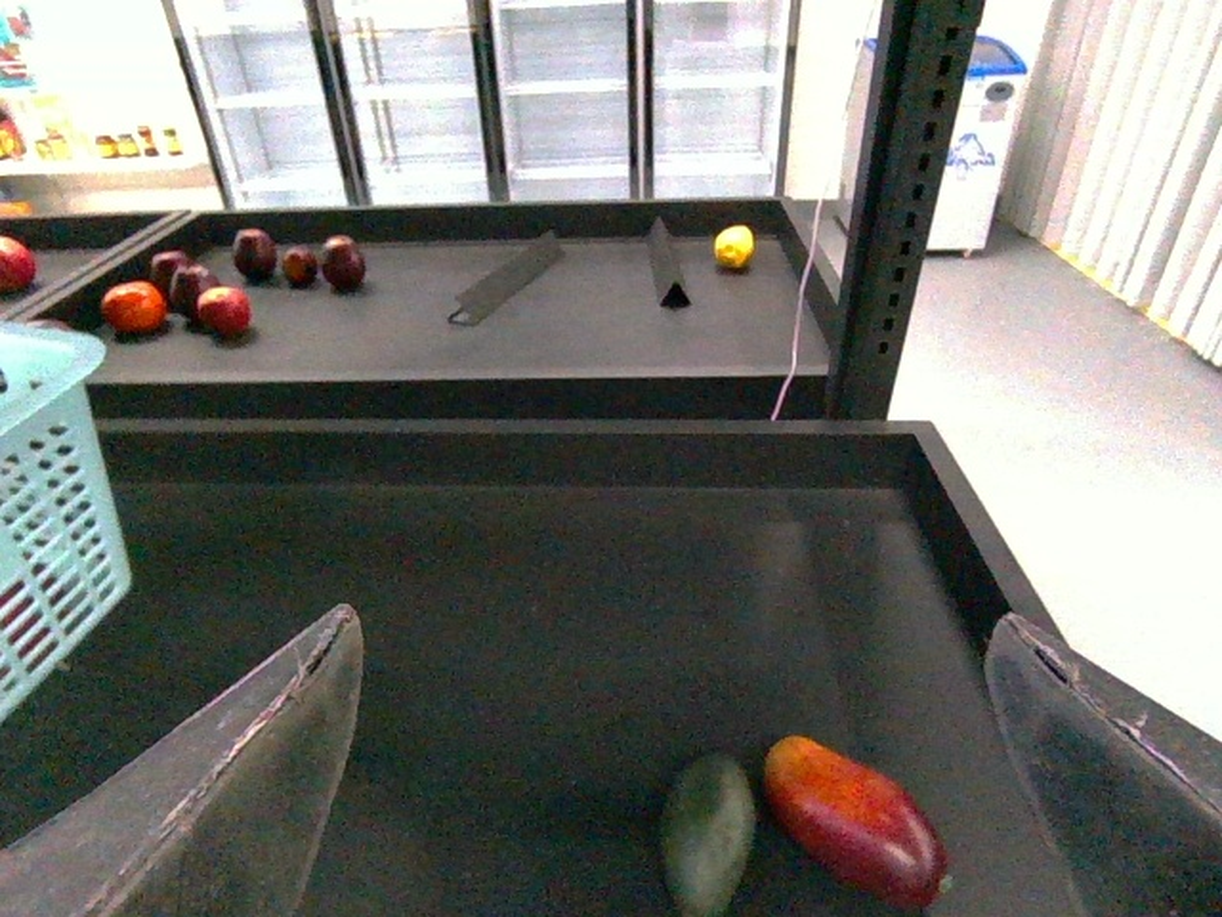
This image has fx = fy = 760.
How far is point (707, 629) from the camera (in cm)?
65.8
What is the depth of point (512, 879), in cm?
47.0
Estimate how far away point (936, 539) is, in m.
0.718
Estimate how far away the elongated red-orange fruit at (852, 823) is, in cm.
46.6
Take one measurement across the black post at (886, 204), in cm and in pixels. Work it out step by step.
Real size ≈ 7.3 cm
Edges: (853, 196), (932, 215)
Size in the image = √((932 - 853)² + (215 - 196)²) = 81 px
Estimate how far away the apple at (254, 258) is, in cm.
137.1
